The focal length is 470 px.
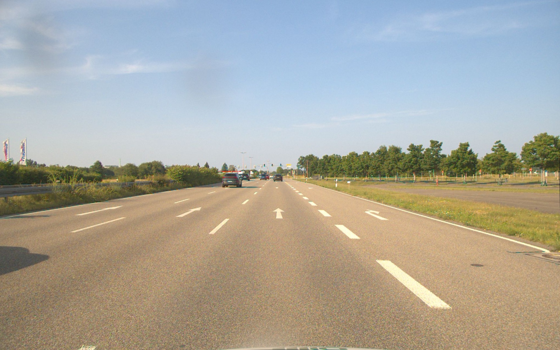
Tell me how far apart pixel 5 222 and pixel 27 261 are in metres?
7.41

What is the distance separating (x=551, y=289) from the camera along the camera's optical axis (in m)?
6.54

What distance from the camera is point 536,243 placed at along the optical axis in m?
10.7

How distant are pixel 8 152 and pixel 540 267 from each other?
261ft

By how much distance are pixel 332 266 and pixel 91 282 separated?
12.4 ft

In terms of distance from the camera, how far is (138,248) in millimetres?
9506

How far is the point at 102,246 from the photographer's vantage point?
9770mm

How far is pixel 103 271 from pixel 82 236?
14.7 ft

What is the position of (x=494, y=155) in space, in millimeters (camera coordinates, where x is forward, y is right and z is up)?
(73911, 32912, 2495)

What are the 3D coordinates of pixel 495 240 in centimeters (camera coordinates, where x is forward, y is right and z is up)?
(1128, 505, -155)

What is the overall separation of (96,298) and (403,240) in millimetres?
7464

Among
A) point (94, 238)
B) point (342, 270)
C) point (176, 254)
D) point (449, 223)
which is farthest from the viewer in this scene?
point (449, 223)

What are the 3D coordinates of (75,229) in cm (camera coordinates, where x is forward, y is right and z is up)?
(1271, -563, -146)

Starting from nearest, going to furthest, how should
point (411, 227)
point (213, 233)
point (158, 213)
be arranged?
point (213, 233), point (411, 227), point (158, 213)

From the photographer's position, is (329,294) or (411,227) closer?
(329,294)

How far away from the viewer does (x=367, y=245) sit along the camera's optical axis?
1039 cm

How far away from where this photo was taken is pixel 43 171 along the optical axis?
57595 mm

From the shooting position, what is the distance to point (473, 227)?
46.7ft

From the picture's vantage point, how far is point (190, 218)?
16.2 meters

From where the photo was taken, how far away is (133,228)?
12.9 meters

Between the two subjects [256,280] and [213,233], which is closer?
[256,280]

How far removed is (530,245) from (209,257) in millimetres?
7057
